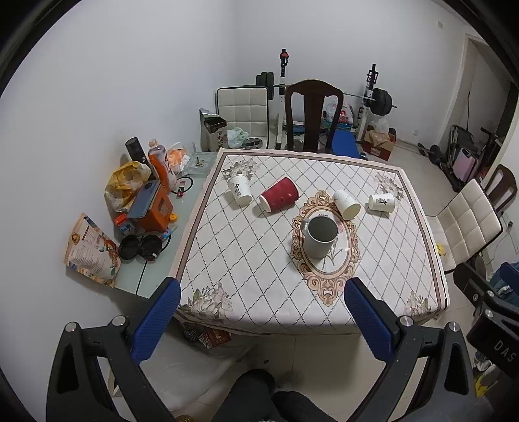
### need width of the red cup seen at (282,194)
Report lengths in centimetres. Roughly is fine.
8 centimetres.

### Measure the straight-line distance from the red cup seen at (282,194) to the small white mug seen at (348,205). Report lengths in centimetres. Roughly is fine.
22 centimetres.

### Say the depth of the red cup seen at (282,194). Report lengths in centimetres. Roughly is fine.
62 centimetres.

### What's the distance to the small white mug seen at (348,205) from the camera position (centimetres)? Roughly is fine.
58 centimetres.

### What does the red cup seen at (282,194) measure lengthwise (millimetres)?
123 millimetres.

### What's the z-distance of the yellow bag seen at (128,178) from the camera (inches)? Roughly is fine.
22 inches.

